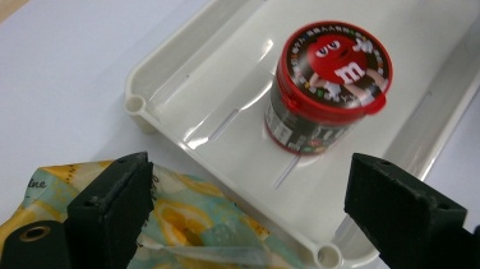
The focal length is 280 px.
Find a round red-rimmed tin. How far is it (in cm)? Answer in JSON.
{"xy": [332, 79], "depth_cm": 15.5}
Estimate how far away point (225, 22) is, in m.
0.261
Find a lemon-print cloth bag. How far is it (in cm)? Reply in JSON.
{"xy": [210, 259], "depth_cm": 13.1}
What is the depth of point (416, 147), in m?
0.209
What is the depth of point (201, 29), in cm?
23.9
